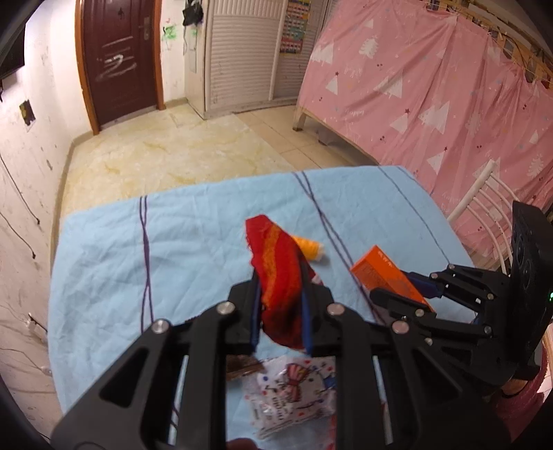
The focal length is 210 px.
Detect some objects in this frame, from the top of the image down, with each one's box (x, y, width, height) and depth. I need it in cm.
1. white cabinet: [185, 0, 148, 118]; 162.4 cm
2. yellow bottle: [291, 235, 34, 26]; 20.4 cm
3. brown plastic wrapper: [226, 356, 37, 25]; 12.7 cm

